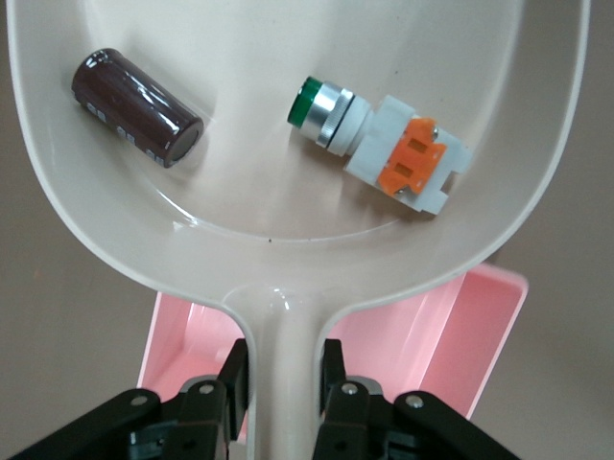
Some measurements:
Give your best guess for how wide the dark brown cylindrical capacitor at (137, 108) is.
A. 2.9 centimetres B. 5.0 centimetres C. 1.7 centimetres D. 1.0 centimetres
A. 2.9 centimetres

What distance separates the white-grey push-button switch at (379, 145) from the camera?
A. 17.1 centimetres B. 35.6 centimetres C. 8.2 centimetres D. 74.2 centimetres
A. 17.1 centimetres

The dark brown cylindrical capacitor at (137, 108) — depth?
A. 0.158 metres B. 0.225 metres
A. 0.158 metres

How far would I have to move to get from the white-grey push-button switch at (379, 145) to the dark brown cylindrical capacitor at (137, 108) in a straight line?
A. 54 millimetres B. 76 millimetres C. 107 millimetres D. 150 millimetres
C. 107 millimetres

